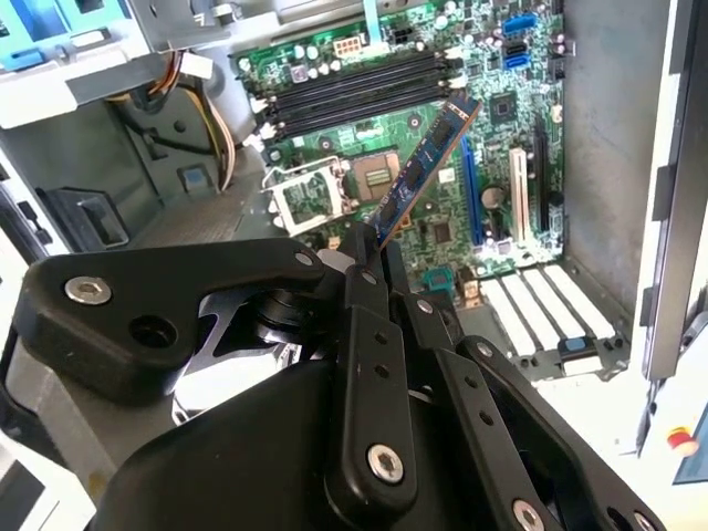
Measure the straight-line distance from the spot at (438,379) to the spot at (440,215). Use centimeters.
31.9 centimetres
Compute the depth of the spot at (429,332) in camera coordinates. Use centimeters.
11.2 centimetres
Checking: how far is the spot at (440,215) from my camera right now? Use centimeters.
39.5 centimetres
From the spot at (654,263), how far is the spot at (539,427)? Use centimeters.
21.1 centimetres
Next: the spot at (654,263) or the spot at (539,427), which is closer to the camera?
The spot at (539,427)
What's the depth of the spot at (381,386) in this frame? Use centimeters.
7.7 centimetres
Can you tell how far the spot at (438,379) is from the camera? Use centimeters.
9.0 centimetres
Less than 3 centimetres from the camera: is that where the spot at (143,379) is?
Nope
